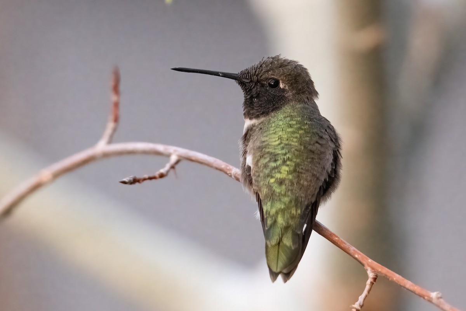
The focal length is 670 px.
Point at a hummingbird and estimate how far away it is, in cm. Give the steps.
Pixel: (285, 156)
Edge pixels: (272, 56), (291, 277)
Apparent size = √((291 − 272)² + (277 − 56)²) = 222 px
Actual size ≈ 6.4 cm
Depth = focal length × actual size / apparent size = 670 × 6.4 / 222 = 19.3 cm
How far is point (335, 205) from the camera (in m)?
0.270
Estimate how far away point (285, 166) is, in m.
0.190
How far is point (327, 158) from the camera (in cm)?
19.2
